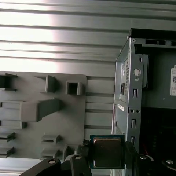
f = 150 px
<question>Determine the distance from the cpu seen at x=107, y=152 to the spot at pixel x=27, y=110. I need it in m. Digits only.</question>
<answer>0.132</answer>
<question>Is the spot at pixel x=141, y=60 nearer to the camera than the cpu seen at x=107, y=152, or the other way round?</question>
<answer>cpu seen at x=107, y=152</answer>
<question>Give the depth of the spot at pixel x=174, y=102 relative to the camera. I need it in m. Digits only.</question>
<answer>0.189</answer>
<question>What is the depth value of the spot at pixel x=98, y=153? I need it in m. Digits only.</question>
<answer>0.149</answer>
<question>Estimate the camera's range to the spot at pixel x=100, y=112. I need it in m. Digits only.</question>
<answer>0.355</answer>
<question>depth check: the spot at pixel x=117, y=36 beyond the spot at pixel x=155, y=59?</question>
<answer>Yes</answer>
